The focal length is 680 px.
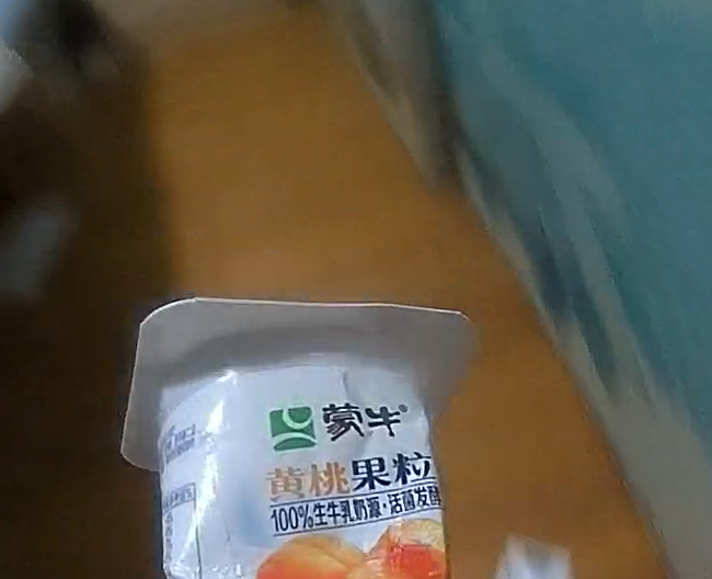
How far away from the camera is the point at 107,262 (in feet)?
3.814

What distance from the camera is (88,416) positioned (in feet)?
3.011

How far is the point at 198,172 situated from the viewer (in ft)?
4.273

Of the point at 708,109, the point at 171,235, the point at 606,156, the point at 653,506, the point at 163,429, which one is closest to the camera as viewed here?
the point at 163,429

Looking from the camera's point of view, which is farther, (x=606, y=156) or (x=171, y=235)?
(x=171, y=235)

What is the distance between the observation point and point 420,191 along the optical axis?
1.108m

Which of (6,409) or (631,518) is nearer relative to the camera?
(631,518)

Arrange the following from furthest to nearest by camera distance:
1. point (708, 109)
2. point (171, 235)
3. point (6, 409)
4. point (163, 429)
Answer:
1. point (171, 235)
2. point (6, 409)
3. point (708, 109)
4. point (163, 429)

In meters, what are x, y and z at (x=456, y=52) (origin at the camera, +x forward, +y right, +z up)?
(0.812, 0.125, 0.305)

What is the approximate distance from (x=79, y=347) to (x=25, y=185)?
2.117 feet

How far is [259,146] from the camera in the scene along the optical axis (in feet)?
4.323

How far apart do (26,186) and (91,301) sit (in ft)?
1.826

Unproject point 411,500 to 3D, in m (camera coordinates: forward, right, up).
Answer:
(0.097, 0.008, -0.031)

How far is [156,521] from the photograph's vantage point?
77.1 centimetres

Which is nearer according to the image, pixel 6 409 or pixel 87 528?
pixel 87 528

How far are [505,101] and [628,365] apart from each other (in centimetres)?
31.1

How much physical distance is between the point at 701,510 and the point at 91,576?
69.6cm

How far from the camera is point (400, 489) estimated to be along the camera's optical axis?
9.8 centimetres

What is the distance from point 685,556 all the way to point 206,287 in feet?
2.578

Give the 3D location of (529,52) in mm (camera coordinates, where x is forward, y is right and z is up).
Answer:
(595, 161, 229)

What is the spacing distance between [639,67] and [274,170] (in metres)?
0.892

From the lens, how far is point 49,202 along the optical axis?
1380 millimetres

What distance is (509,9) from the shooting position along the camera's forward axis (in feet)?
1.952
